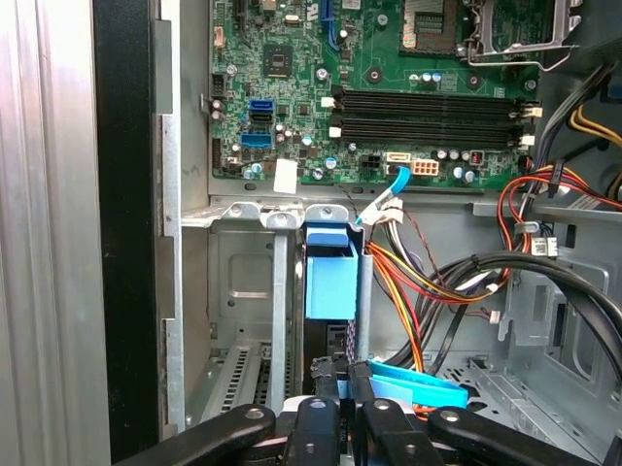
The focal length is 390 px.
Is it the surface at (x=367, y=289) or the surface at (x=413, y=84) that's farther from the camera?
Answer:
The surface at (x=413, y=84) is the farther one.
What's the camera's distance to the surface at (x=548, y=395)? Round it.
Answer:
Close to 27cm.
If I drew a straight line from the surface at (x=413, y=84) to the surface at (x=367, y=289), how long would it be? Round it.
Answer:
Best guess: 19cm.
